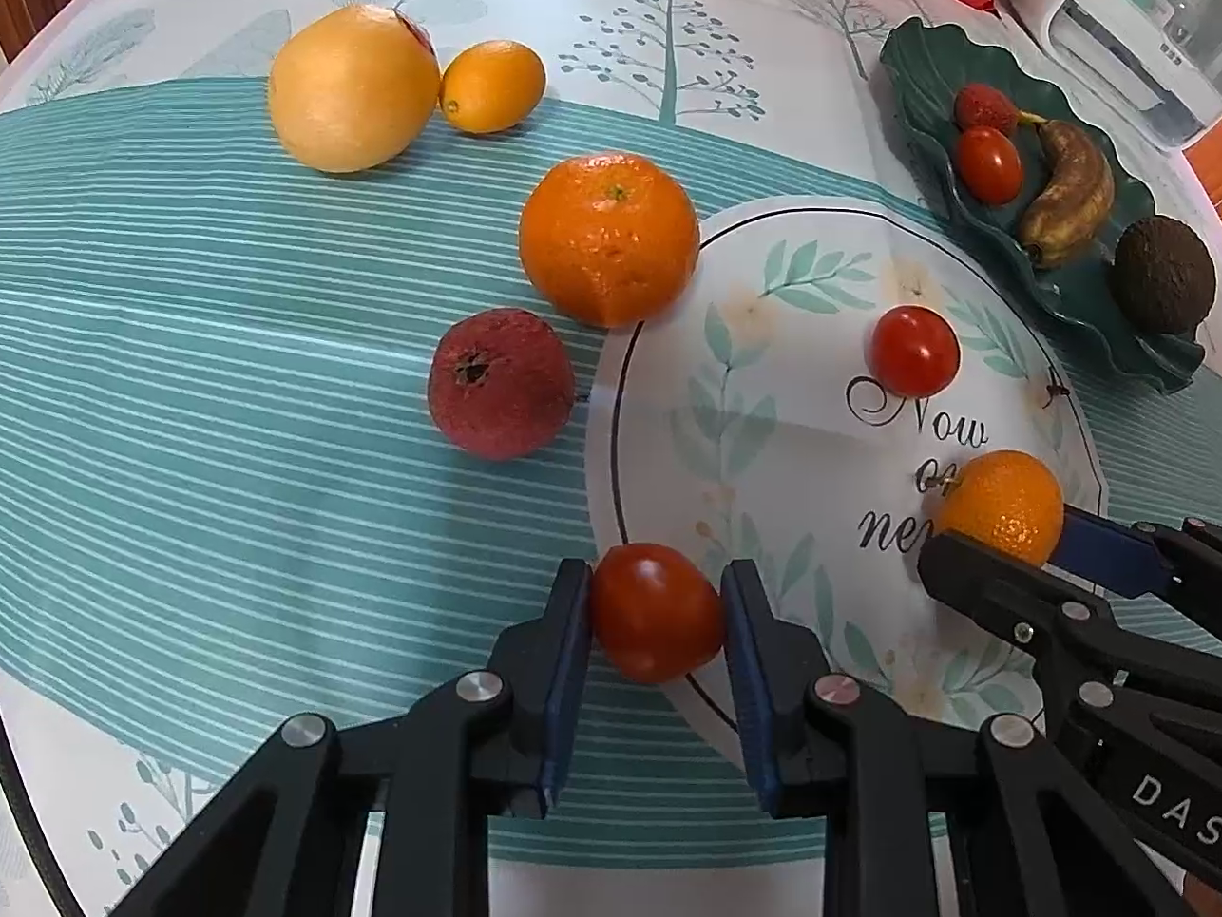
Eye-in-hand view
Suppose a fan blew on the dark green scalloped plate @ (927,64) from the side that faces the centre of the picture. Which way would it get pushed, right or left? right
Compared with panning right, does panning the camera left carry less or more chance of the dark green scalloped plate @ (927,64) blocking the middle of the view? less
